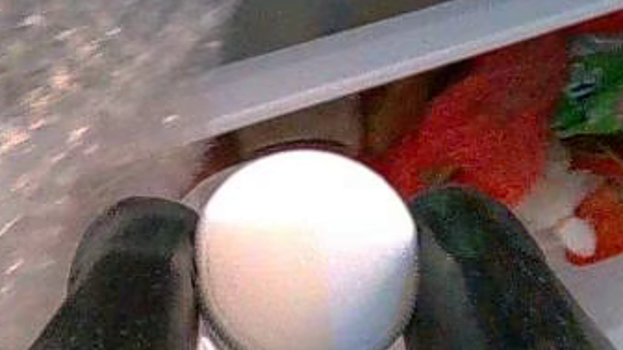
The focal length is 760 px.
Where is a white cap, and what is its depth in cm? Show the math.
Position in the image: (306, 239)
Edge pixels: (197, 262), (416, 262)
Size in the image = 416 - 197 = 219 px
Real size: about 2.7 cm
Distance from the camera = focal length * real size / size in the image = 760 * 2.7 / 219 = 9.4 cm
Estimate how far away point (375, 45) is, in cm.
34.0
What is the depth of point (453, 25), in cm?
35.2
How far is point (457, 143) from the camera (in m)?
0.464
